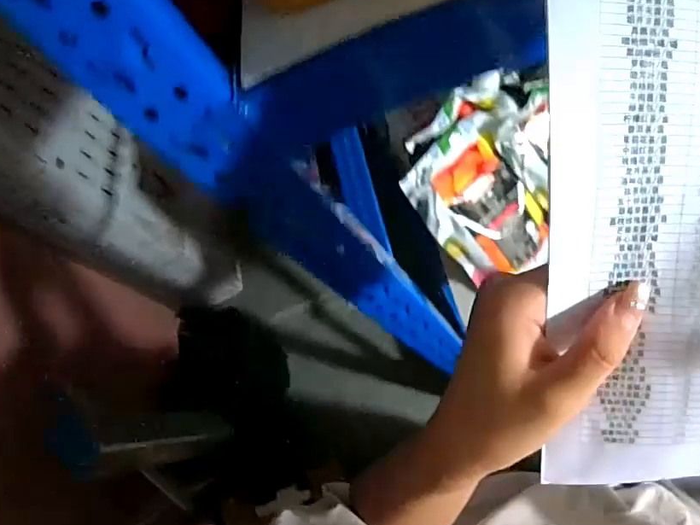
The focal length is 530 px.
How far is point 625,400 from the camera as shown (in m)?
0.185

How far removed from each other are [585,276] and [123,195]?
1.194 m

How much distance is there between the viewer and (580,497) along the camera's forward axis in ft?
1.229

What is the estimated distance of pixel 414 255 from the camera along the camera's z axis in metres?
0.685

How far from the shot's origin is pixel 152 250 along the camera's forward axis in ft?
4.365

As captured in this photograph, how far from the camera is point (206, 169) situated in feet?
0.878

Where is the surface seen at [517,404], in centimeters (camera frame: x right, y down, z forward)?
(6.1, 5.3, 18.2)

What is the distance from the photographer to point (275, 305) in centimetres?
163.2

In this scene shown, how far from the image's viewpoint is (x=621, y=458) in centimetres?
19.1

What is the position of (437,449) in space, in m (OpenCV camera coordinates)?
(0.036, 0.082, 0.220)

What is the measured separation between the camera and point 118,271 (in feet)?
4.148

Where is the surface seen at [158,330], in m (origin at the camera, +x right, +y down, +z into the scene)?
(-0.514, 0.160, 1.315)

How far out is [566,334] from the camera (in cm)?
18.6
